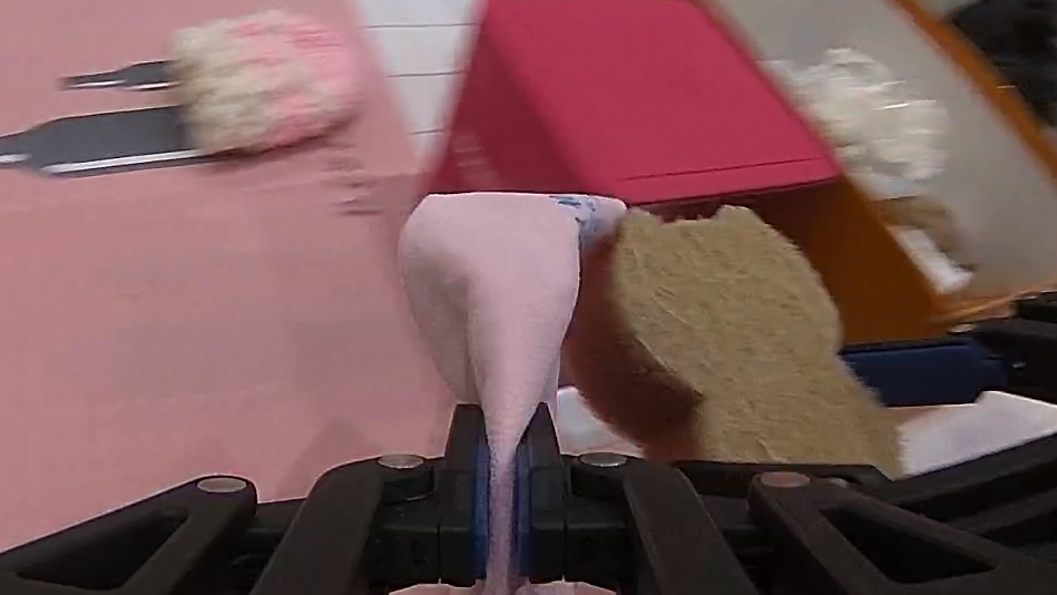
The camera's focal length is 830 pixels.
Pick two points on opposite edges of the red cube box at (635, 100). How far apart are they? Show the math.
True size ≈ 14.0 cm
Endpoints: (460, 89), (797, 111)
Apparent size = √((797 − 460)² + (111 − 89)²) = 338 px
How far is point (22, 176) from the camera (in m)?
0.34
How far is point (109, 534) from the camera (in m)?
0.08
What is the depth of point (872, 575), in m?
0.07
